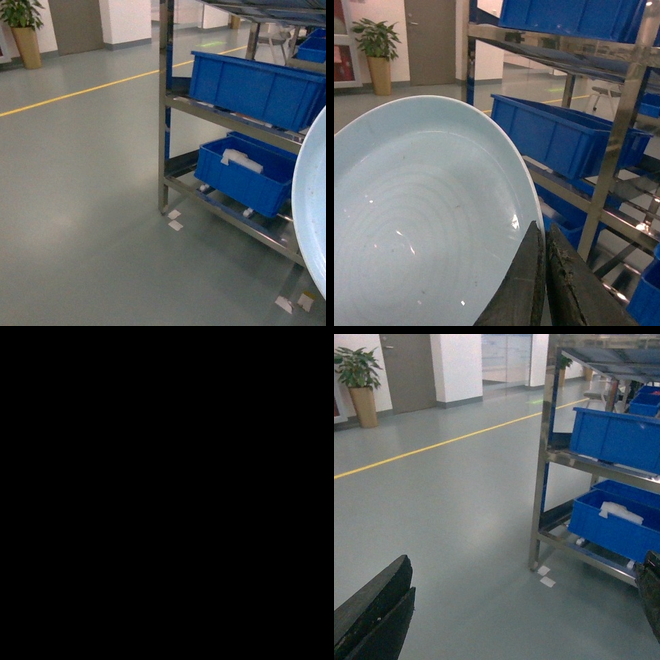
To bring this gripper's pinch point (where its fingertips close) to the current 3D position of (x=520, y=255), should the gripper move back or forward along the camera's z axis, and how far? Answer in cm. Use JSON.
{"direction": "back", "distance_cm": 2.1}

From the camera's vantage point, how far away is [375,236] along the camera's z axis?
160 mm

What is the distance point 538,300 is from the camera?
0.072m

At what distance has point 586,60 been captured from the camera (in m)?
0.786

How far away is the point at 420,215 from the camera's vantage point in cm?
15.2

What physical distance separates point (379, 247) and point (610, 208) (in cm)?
69.8

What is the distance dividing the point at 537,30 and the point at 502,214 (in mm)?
843

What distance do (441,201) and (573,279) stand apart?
3.70 inches

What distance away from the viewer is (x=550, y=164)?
914mm

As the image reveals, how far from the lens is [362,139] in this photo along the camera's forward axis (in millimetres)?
174

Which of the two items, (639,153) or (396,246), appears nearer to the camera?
(396,246)

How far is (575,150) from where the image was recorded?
838mm

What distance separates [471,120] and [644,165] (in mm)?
1392

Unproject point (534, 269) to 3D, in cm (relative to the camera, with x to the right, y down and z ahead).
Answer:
(1.0, 2.9, 7.3)

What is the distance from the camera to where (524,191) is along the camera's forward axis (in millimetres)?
113

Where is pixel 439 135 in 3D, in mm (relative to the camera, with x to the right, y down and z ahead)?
(-33, -16, 160)

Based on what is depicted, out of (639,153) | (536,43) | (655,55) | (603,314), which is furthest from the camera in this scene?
(639,153)

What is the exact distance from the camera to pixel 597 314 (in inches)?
2.33

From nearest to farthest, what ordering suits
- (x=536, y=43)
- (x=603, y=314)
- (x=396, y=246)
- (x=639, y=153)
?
(x=603, y=314) → (x=396, y=246) → (x=536, y=43) → (x=639, y=153)

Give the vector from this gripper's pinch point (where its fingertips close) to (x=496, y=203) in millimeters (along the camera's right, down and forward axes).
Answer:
(-16, -6, 30)

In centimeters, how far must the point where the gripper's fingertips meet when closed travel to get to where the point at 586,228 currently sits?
74.6

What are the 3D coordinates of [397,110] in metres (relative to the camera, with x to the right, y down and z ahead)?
(-0.058, -0.030, 0.164)

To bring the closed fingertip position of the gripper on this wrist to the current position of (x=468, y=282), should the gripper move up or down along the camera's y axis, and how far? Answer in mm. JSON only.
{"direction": "down", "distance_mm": 29}

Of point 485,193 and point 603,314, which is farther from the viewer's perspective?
point 485,193

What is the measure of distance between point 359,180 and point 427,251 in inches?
2.78

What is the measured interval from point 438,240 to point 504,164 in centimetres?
5.2
